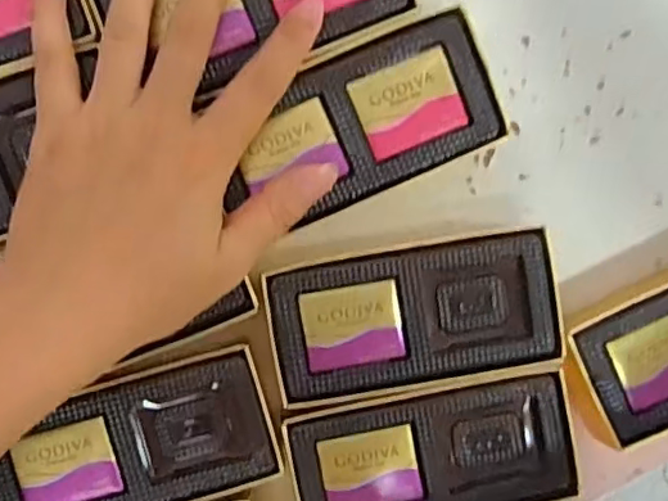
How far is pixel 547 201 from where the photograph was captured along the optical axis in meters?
0.324

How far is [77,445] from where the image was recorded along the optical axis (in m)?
0.277

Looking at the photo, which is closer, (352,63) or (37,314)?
(37,314)

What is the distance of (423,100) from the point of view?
0.287 m

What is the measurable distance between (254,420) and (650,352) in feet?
0.533

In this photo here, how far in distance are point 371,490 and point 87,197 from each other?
0.518ft

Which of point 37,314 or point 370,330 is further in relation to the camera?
point 370,330

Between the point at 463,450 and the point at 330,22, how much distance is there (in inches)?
6.93

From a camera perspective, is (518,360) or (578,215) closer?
(518,360)

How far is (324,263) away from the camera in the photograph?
28.5 cm

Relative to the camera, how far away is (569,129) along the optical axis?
324mm

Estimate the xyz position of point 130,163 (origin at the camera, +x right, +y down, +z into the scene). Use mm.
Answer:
(-70, -29, 251)

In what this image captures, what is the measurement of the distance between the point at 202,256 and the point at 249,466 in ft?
0.294

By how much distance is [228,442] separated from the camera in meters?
0.283

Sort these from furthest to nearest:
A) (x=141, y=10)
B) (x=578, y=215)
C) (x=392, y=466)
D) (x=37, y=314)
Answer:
(x=578, y=215) > (x=392, y=466) > (x=141, y=10) > (x=37, y=314)

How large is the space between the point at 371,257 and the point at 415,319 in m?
0.031

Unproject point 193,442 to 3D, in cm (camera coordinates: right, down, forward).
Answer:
(-5.6, 7.6, 28.2)

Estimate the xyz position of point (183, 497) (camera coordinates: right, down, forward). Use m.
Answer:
(-0.061, 0.099, 0.283)

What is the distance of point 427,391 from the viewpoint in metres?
0.292

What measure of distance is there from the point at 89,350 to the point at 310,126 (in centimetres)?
11.7

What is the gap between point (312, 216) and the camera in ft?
0.920

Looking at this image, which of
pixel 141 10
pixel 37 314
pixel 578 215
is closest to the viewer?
pixel 37 314

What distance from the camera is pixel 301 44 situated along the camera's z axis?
276 mm
